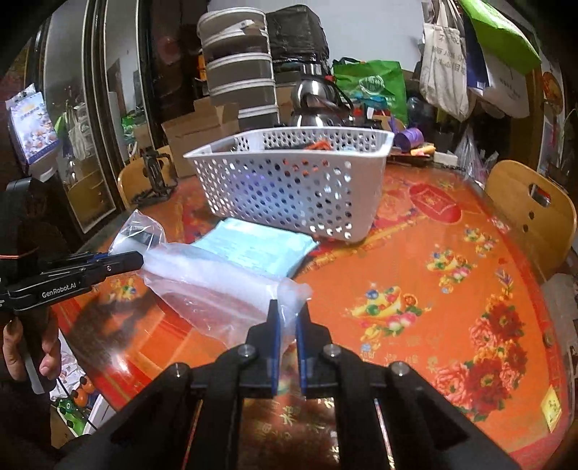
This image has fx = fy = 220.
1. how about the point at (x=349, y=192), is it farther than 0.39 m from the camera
No
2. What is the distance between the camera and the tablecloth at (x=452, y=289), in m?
0.199
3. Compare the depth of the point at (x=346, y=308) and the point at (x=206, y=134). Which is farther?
point at (x=206, y=134)
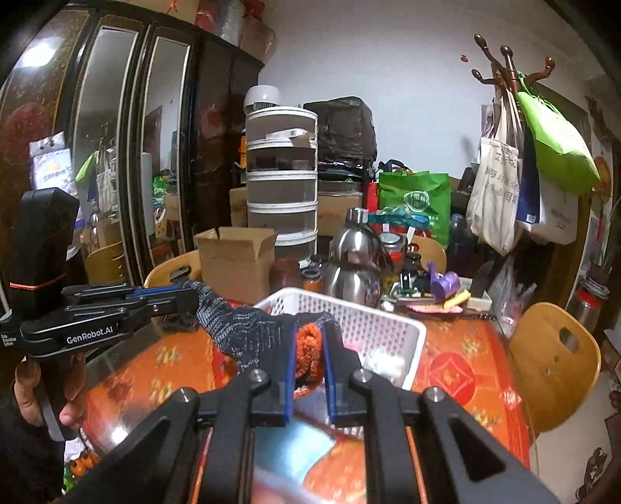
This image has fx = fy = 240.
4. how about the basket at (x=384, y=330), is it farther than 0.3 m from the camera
Yes
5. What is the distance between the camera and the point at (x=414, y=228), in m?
1.072
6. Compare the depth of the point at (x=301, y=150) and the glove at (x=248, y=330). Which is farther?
point at (x=301, y=150)
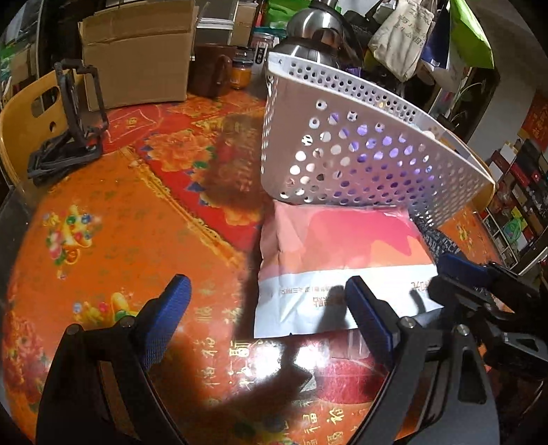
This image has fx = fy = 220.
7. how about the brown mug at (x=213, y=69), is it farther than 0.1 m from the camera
Yes
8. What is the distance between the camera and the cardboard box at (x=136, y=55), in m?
0.219
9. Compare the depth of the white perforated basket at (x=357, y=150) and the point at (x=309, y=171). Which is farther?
point at (x=309, y=171)
